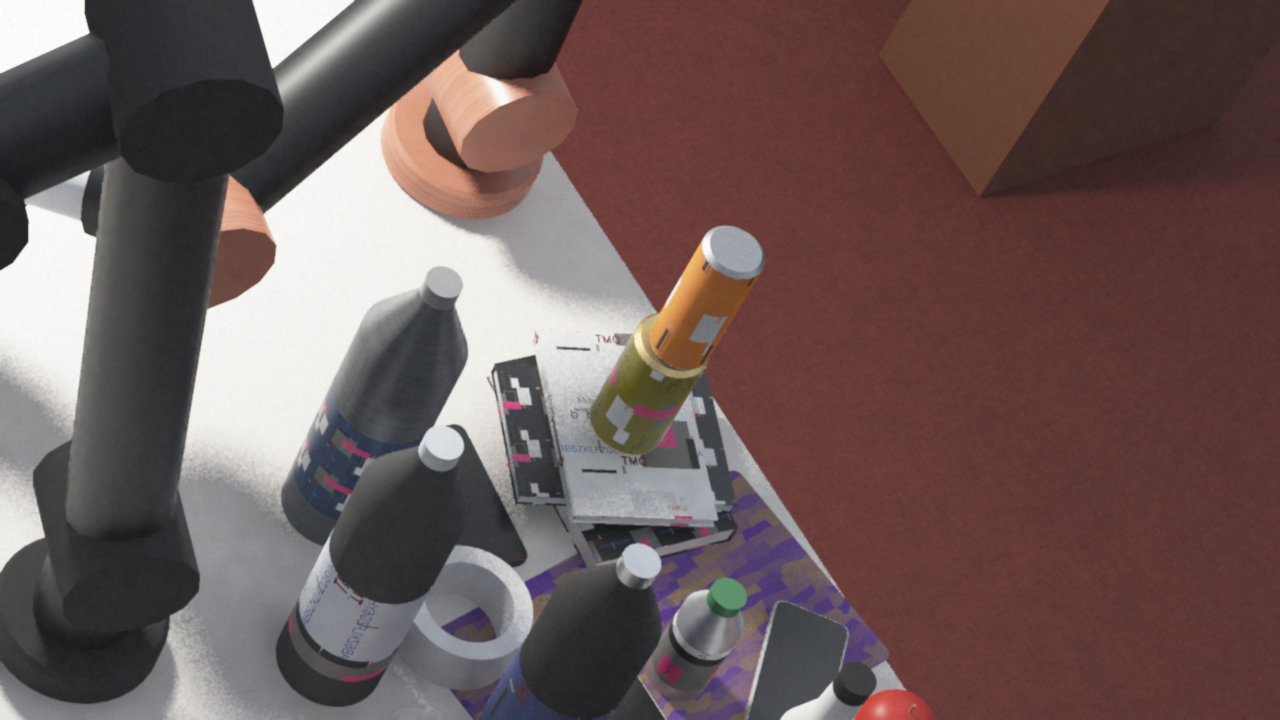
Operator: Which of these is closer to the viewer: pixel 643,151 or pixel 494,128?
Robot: pixel 494,128
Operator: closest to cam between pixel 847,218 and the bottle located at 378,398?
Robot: the bottle located at 378,398
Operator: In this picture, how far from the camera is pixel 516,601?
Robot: approx. 10.1 ft
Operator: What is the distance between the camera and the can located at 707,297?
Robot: approx. 10.0 ft
